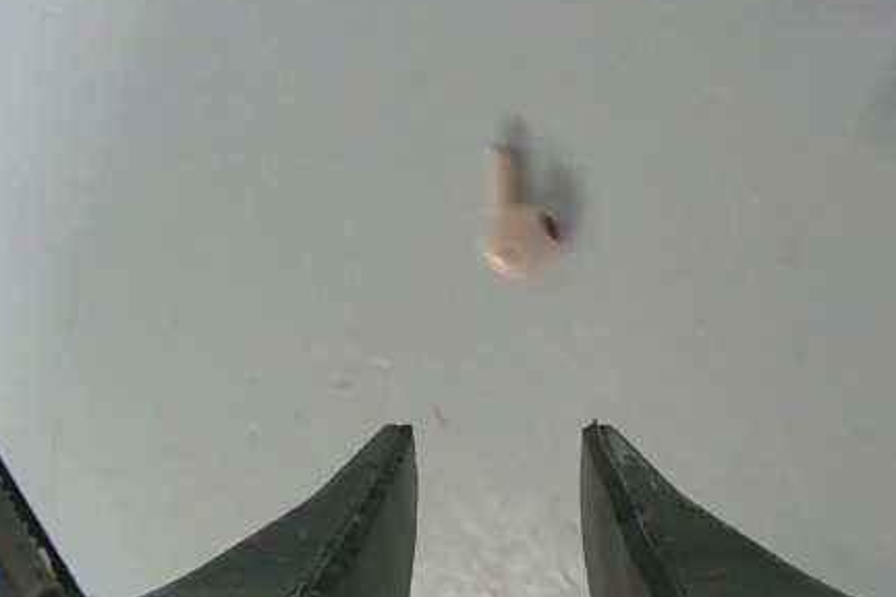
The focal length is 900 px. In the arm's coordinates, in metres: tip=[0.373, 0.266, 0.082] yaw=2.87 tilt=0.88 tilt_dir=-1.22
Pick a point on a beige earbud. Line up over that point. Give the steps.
Beige earbud: pixel (521, 247)
Going straight down, the gripper lands at: (669, 366)
Gap right in the image ~ -0.038 m
Gap up in the image ~ 0.025 m
Image right, in the arm's axes = (cos(yaw), sin(yaw)) = (cos(2.87), sin(2.87)) = (-0.963, 0.268)
Image up, in the arm's axes = (-sin(yaw), cos(yaw)) = (-0.268, -0.963)
Move = gap right * image right + gap up * image up = -0.038 * (-0.963, 0.268) + 0.025 * (-0.268, -0.963) = (0.030, -0.034) m
Target = tip + move = (0.373, 0.266) + (0.030, -0.034) = (0.403, 0.232) m
Length of the move = sqrt(0.030**2 + (-0.034)**2) = 0.045 m
Lined up before moving (within 0.02 m)? 0.045 >= 0.02, so no
